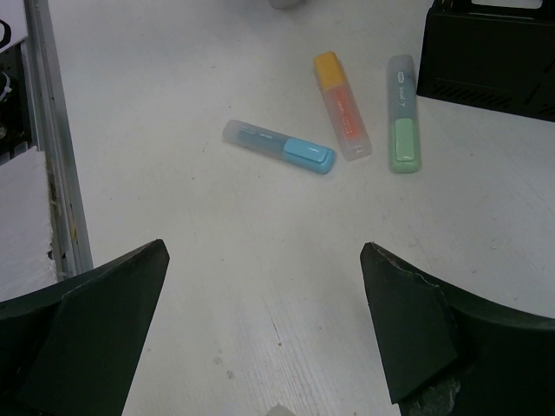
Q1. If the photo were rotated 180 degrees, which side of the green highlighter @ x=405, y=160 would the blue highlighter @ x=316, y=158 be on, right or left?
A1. Right

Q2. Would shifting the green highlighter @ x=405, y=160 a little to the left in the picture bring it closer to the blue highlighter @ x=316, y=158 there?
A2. Yes

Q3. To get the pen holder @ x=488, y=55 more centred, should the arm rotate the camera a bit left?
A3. No

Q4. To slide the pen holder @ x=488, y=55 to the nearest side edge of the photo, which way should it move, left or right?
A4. Right

